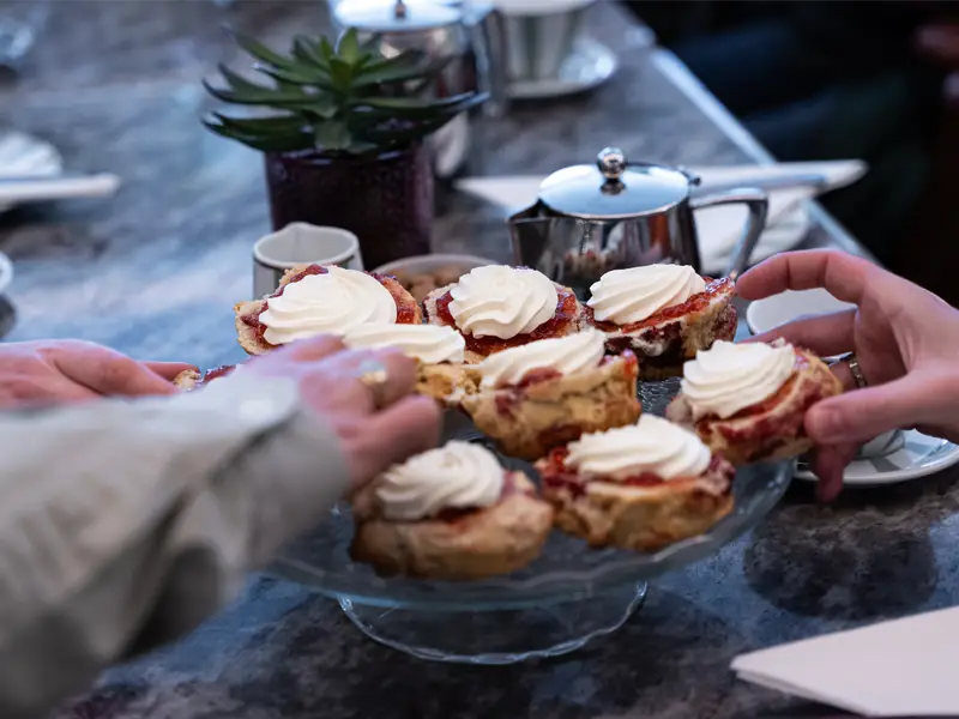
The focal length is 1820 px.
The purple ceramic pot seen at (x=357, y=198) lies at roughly 1187mm from the camera.
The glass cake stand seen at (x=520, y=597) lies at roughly 846mm from the camera.
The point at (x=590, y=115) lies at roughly 1587mm from the camera.
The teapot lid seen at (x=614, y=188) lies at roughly 1123mm from the camera.
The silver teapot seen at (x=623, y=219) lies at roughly 1101mm from the camera.
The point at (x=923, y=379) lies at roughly 922mm from the camera.
